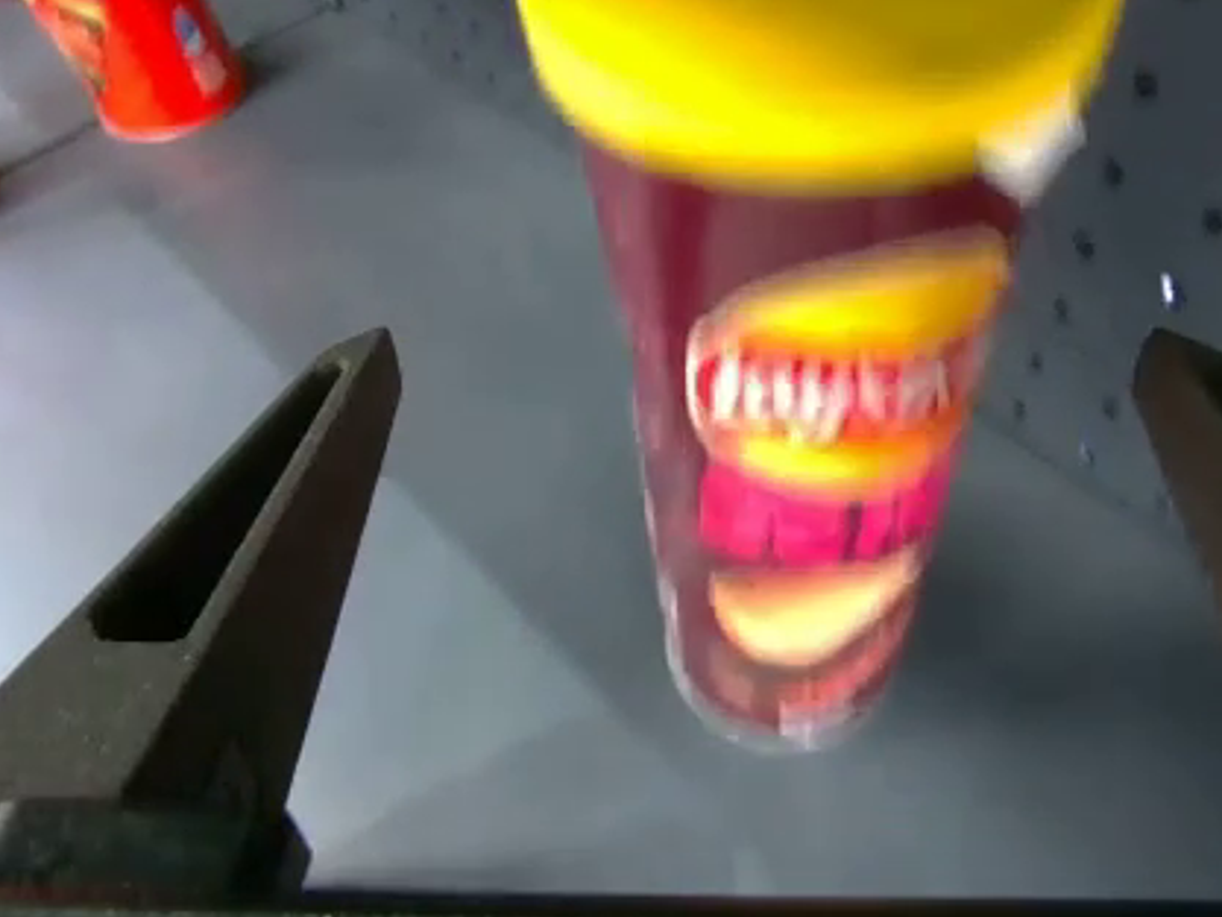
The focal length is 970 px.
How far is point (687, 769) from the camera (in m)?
0.263
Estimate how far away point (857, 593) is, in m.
0.191
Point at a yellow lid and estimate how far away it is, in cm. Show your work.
Pixel: (804, 24)
Endpoints: (526, 29), (1112, 29)
Apparent size = 1112 - 526 = 586 px
Actual size ≈ 6.8 cm
Depth = focal length · actual size / apparent size = 970 · 6.8 / 586 = 11.3 cm
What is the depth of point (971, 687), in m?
0.273
